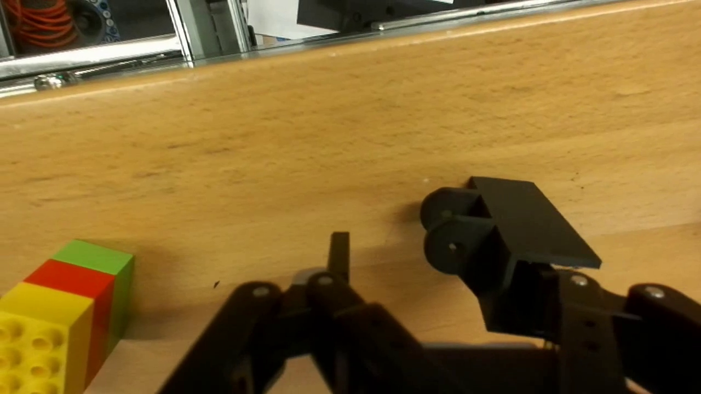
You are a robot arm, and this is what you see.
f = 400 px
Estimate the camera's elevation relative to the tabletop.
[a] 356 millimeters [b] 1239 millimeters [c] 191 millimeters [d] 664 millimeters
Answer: c
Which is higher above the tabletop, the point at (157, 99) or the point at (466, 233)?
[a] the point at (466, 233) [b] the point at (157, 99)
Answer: a
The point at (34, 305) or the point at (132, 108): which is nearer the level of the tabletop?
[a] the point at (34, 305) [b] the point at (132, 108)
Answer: b
